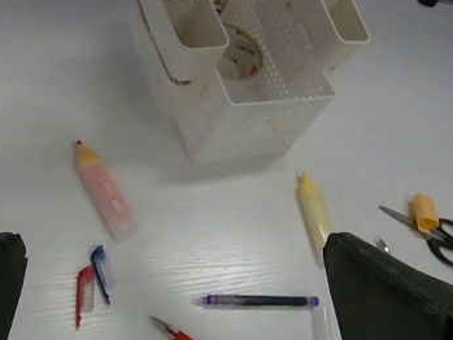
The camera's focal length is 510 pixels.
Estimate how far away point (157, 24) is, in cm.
42.5
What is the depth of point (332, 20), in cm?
51.3
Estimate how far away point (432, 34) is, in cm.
78.4
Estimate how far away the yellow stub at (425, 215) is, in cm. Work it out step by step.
Physical size: about 4.3 cm
Endpoints: (420, 193), (429, 230)
Size in pixels = sqrt((429 - 420)^2 + (230 - 193)^2) = 38 px
Distance from the camera = focal length * physical size / size in pixels = 510 * 4.3 / 38 = 57.7 cm
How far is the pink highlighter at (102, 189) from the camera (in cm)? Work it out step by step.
Physical size: about 10.2 cm
Endpoints: (77, 141), (128, 237)
Size in pixels = sqrt((128 - 77)^2 + (237 - 141)^2) = 109 px
Distance from the camera = focal length * physical size / size in pixels = 510 * 10.2 / 109 = 47.7 cm
